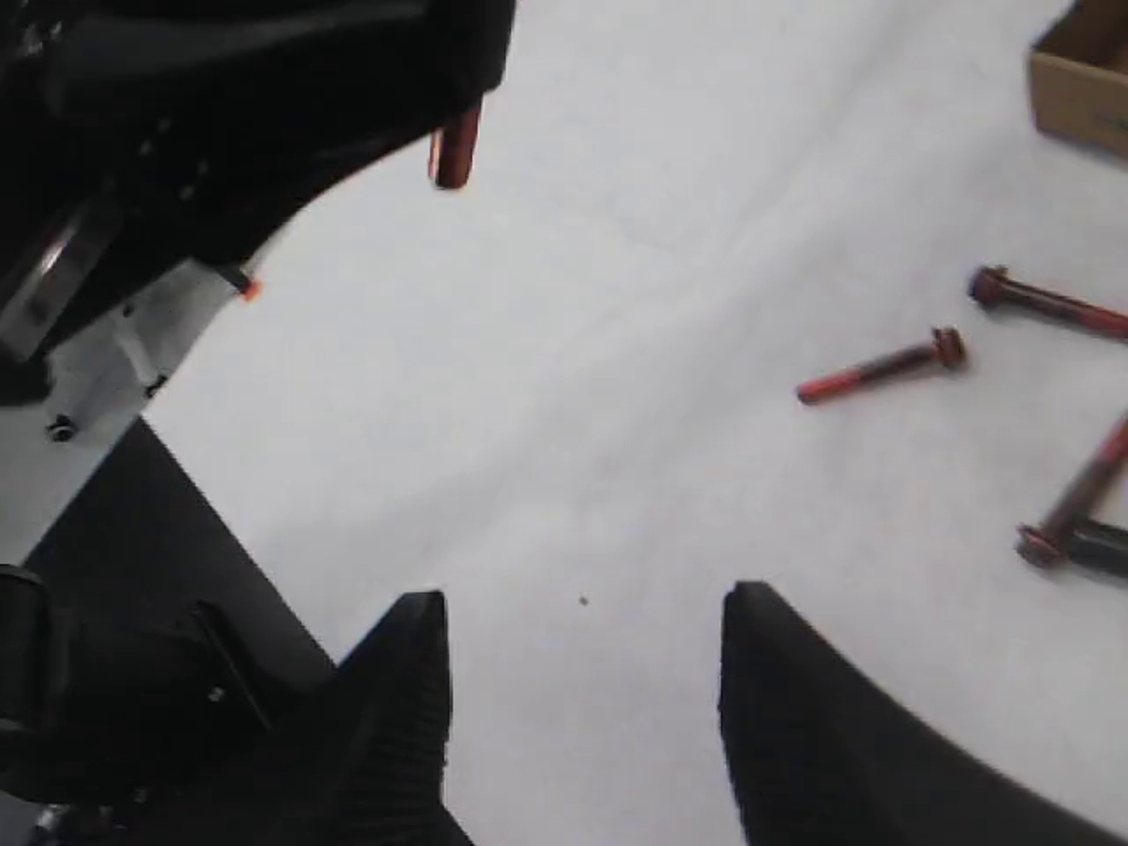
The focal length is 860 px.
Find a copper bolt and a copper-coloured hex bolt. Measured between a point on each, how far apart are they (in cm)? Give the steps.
Copper bolt: pixel (945, 351), depth ≈ 38.1 cm
Copper-coloured hex bolt: pixel (993, 289), depth ≈ 38.1 cm
Offset across the image ≈ 3.4 cm
Depth offset = 38.1 − 38.1 = 0.0 cm
Straight-line distance = √(offset across the image² + depth offset²) = √(3.4² + 0.0²) = 3.4 cm
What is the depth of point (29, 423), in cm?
254.8
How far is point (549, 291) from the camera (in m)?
0.540
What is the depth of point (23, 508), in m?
2.368
